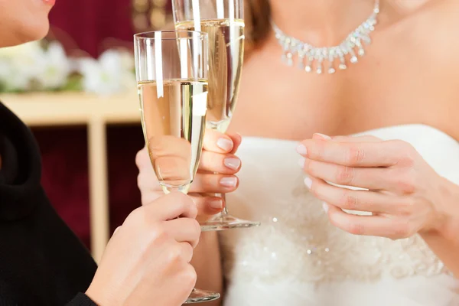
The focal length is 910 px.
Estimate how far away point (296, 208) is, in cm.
98.7
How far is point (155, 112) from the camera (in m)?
0.704
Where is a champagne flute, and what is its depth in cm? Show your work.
Location: (173, 109)
Opposite edges: (168, 30), (191, 301)
Apparent size = sqrt((191 - 168)^2 + (301 - 30)^2) = 272 px
Physical size: about 21.0 cm
Distance = focal length * physical size / apparent size = 910 * 21.0 / 272 = 70.3 cm
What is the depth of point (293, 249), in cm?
97.1
